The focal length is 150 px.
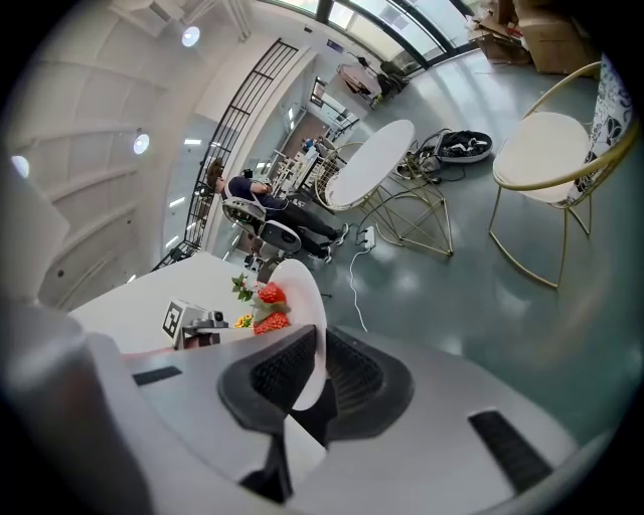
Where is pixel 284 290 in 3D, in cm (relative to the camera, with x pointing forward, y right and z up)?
(15.2, -3.8, -3.7)

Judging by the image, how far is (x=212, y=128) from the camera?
126.51 inches

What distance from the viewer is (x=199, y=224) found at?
4839 mm

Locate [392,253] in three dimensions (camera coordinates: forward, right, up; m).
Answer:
(1.103, 0.547, 0.003)

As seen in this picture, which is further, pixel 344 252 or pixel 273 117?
pixel 273 117

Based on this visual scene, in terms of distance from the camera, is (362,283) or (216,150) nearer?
(362,283)

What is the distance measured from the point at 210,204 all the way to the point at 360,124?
5.578m

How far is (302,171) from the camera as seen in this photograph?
2.369 meters

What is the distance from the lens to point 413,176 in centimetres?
117.3

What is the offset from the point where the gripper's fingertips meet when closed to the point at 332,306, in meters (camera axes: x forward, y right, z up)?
(1.343, 0.115, -0.459)

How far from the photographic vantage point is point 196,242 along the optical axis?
5.100 m

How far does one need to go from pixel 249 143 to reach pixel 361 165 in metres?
4.670

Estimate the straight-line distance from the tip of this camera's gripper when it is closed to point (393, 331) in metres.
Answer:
0.947

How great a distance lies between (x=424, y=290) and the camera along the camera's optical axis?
0.783 metres

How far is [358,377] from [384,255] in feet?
3.938

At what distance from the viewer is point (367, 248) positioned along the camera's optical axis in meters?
1.372

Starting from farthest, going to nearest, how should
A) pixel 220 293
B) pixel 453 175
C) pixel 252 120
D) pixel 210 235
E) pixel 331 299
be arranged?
1. pixel 210 235
2. pixel 252 120
3. pixel 220 293
4. pixel 331 299
5. pixel 453 175

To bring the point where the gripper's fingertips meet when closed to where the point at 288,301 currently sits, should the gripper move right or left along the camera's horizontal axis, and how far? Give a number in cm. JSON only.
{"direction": "left", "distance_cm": 2.6}

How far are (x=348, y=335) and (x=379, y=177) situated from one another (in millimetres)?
530

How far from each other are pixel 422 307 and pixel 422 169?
1.115 m

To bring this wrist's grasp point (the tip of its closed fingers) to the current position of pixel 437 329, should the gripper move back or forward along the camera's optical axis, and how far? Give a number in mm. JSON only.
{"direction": "forward", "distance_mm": 516}

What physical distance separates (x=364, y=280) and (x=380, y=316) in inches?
14.05

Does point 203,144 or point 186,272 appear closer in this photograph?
point 186,272

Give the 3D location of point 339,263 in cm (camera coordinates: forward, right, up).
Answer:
(167.4, 20.0, -9.7)

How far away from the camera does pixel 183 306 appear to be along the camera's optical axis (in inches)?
7.17

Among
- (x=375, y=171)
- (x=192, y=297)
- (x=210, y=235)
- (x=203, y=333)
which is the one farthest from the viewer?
(x=210, y=235)

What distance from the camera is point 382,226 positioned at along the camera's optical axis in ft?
4.301
